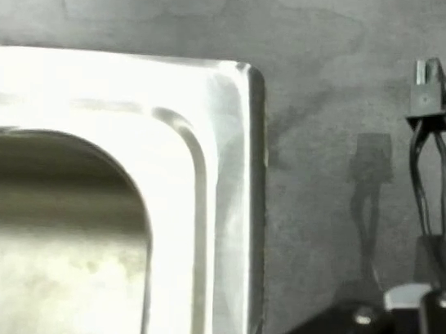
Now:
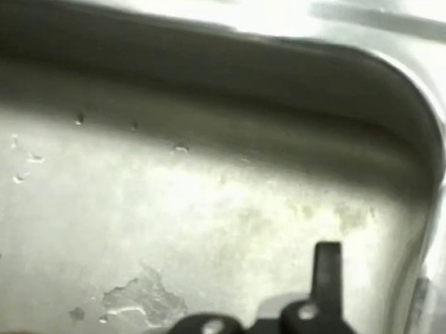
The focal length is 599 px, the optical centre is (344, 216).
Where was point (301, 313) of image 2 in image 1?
on the gripper
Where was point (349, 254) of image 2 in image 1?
[137, 299]
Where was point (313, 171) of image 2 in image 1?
[88, 227]
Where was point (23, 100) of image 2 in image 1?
out of view
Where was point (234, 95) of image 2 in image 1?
out of view
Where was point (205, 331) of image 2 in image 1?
on the gripper
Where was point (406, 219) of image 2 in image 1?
hidden
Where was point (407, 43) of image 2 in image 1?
[93, 119]
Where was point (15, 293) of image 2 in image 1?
out of view
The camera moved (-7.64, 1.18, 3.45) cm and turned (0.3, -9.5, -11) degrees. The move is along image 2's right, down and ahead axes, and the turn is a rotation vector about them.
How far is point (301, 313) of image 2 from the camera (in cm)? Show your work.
Match in image 1: it moves with the camera, so can't triangulate
Estimated depth ≈ 12.2 cm
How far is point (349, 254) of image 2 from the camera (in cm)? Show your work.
Match in image 1: (137, 299)
Lens distortion: small
Corrected for the turn = (137, 299) rotated by (-0.3, 9.5, 11) degrees = (231, 268)
Parallax in x = 231 − 349 = -118 px
Pixels from centre = 231 − 344 = -113 px
Depth = (focal length × move right − pixels from centre × move ahead) ÷ parallax = (599 × (-7.64) − (-113) × 3.45) ÷ (-118) = (-4576.36 − (-389.85)) ÷ (-118) = -4186.51 ÷ (-118) = 35.5 cm
